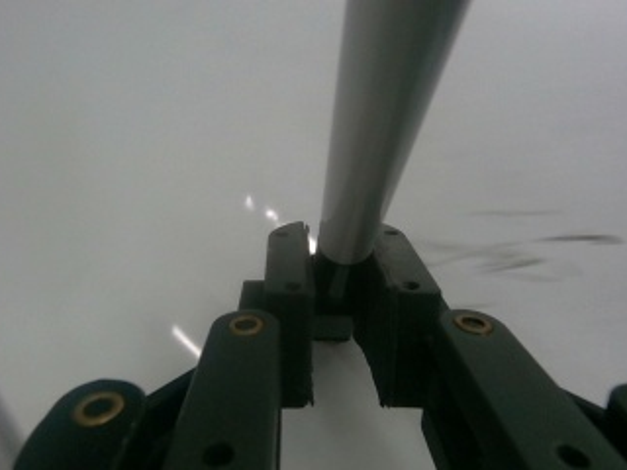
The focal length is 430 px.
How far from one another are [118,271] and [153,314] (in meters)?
0.023

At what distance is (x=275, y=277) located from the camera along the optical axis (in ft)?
0.276

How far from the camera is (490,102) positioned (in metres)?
0.178

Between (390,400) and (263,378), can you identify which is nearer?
(263,378)

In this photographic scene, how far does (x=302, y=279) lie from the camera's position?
84mm

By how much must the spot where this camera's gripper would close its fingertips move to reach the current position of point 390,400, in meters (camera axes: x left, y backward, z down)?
(-0.011, 0.032, 0.025)

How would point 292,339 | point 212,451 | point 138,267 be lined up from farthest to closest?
point 138,267 > point 292,339 > point 212,451

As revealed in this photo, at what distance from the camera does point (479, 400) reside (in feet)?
0.190

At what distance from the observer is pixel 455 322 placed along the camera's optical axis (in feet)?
0.244

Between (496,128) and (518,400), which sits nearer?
(518,400)

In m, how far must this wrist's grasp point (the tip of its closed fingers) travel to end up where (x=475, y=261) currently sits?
0.070

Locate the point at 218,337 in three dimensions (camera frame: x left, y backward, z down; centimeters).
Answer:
(1.6, -6.9, 1.7)

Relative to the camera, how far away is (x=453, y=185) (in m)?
0.167

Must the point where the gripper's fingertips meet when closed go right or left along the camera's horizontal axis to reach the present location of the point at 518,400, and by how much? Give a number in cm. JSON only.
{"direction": "right", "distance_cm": 2.3}

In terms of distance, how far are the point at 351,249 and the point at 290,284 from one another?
0.015 m

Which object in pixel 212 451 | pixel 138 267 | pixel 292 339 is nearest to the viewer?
pixel 212 451

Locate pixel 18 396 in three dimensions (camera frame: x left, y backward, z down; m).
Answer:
(0.105, -0.147, 0.058)

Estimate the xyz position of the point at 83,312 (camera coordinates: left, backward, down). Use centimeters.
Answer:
(8.5, -15.3, 2.8)

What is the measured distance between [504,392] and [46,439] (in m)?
0.059

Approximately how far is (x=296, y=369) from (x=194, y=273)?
0.281 feet

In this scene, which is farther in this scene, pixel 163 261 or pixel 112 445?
pixel 163 261

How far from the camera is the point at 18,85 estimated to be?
191 millimetres

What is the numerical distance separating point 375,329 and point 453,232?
0.086m

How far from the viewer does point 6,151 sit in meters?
0.179

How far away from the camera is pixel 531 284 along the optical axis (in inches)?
5.99

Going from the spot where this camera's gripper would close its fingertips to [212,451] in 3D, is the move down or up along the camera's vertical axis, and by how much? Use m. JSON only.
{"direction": "down", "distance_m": 0.018}
